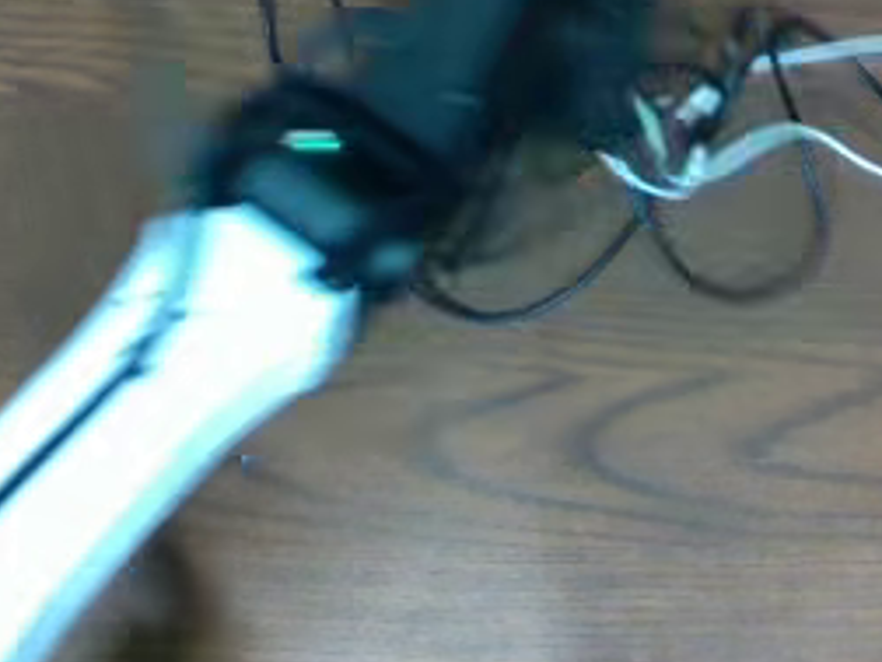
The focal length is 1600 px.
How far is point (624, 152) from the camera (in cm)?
67.4
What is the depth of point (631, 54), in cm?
65.4
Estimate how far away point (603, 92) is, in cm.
66.7
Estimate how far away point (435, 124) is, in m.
0.560
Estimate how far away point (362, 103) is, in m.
0.572
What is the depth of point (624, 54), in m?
0.656
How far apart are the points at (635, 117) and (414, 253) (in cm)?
17.2
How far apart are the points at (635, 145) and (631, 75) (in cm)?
3.1
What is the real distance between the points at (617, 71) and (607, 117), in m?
0.021
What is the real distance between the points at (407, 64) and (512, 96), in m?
0.056
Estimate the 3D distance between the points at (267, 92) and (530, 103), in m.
0.107
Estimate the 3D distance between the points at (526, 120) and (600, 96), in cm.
7.3
